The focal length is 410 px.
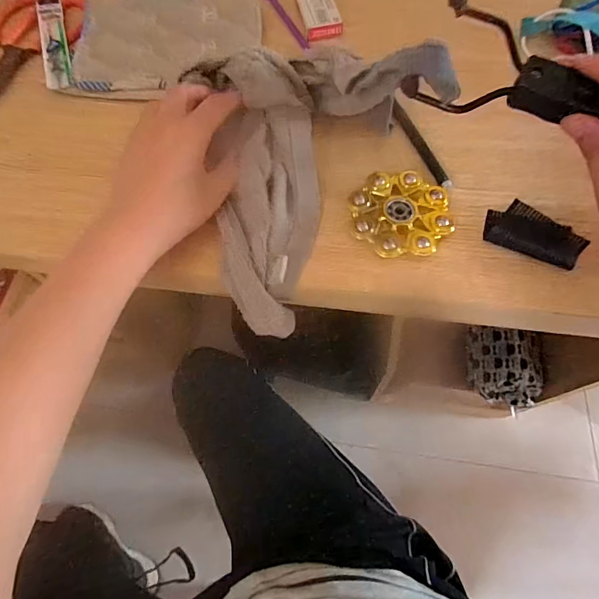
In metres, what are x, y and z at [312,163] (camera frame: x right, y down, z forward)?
(0.011, -0.111, 0.320)

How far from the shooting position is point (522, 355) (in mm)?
694

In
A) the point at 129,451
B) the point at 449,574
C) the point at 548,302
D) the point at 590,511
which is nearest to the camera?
the point at 548,302

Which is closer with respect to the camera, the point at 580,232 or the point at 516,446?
the point at 580,232

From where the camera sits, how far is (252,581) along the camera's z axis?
0.43 metres

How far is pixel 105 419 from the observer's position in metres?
1.15

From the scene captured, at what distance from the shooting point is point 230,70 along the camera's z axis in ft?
0.98

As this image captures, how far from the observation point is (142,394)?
1.20m

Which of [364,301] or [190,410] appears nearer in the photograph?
[364,301]

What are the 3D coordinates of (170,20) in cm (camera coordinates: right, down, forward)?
(-13.6, -29.5, 40.3)

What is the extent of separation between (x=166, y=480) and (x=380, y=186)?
115.3 centimetres

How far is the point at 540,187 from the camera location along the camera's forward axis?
12.41 inches

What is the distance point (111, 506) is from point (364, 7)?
4.117 feet

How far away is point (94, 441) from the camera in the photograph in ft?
3.69

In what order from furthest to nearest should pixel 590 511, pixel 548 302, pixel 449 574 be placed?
1. pixel 590 511
2. pixel 449 574
3. pixel 548 302

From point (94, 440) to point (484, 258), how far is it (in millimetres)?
1146

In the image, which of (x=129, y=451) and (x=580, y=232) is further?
(x=129, y=451)

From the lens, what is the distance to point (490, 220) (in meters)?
0.31

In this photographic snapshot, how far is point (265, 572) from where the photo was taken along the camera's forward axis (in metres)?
0.44

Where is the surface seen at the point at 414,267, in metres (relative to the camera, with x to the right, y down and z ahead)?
(0.086, -0.026, 0.298)

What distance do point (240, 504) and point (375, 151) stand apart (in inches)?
17.52

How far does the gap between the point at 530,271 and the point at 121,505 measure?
1.21 m

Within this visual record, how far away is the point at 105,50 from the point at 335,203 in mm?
291
